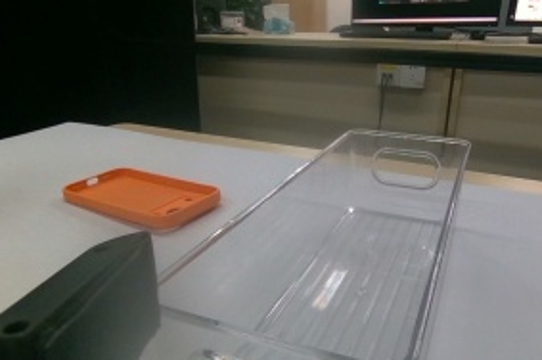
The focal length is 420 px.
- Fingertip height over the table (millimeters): 112
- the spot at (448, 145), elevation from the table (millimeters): 67
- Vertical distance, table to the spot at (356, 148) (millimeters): 57
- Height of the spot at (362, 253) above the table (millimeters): 0
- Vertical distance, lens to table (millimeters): 170
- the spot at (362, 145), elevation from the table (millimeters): 59
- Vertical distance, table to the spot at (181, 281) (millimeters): 69
